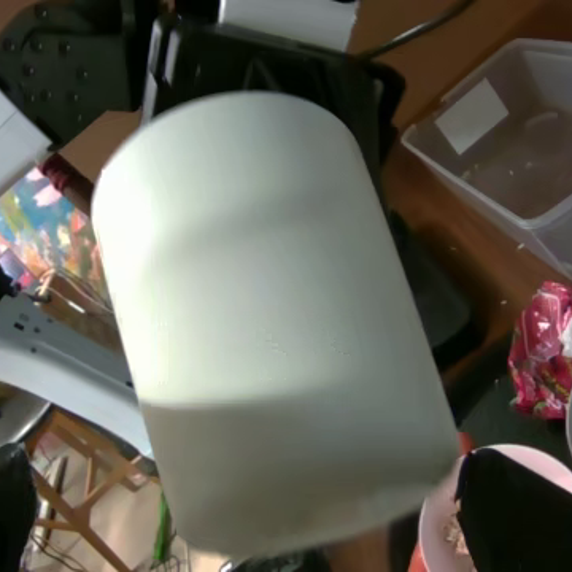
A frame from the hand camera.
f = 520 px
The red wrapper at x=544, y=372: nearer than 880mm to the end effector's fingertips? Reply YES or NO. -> YES
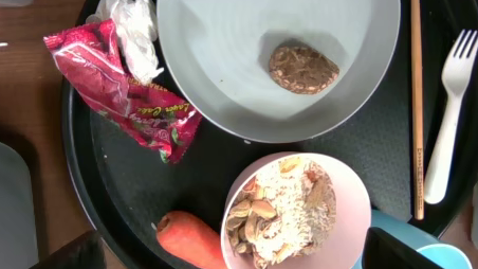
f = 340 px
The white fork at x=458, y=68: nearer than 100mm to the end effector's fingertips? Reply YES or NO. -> NO
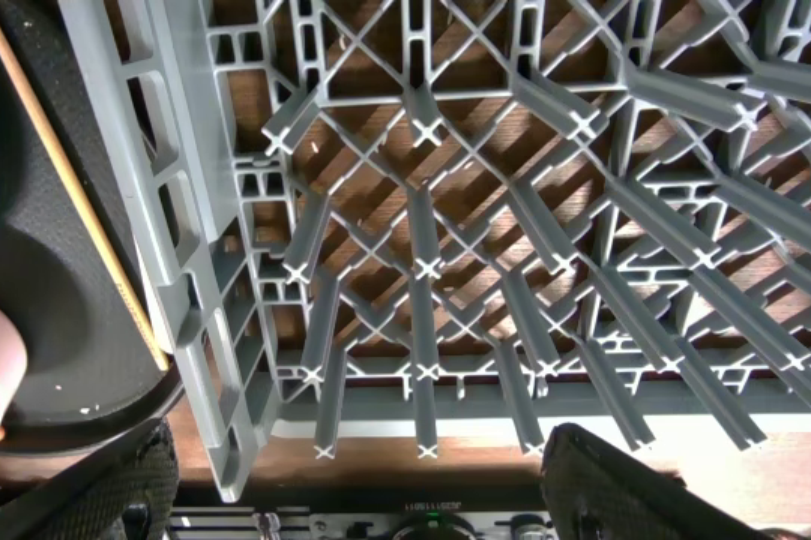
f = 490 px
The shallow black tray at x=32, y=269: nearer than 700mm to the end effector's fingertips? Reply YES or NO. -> YES
